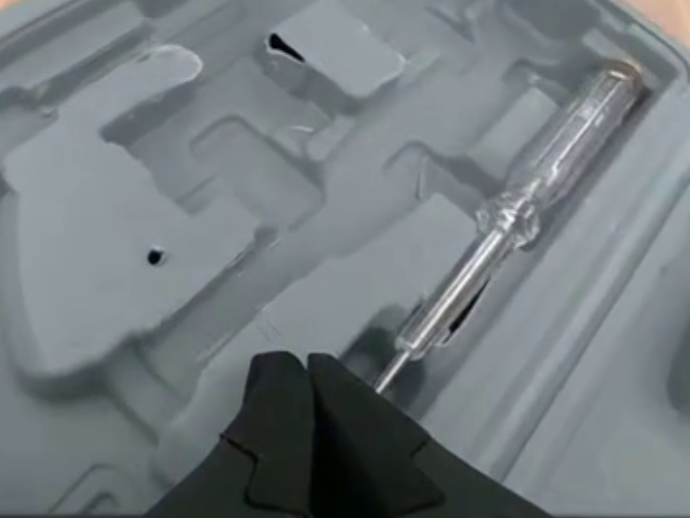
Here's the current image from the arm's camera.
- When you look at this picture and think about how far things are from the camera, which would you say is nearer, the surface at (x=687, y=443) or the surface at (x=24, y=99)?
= surface at (x=24, y=99)
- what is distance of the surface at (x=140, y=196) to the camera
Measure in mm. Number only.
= 119
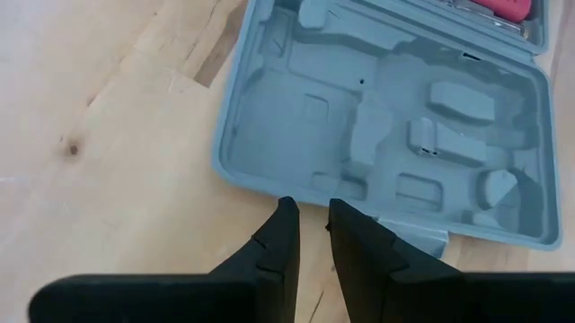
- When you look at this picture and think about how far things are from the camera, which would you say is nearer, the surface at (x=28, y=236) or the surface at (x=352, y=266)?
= surface at (x=352, y=266)
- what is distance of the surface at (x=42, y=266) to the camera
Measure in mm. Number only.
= 118
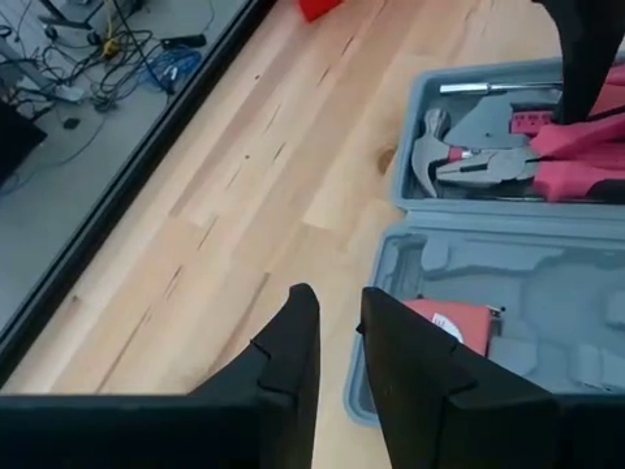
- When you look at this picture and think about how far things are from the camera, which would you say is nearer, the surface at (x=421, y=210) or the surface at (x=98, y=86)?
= surface at (x=421, y=210)
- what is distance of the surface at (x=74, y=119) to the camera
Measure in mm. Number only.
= 2147
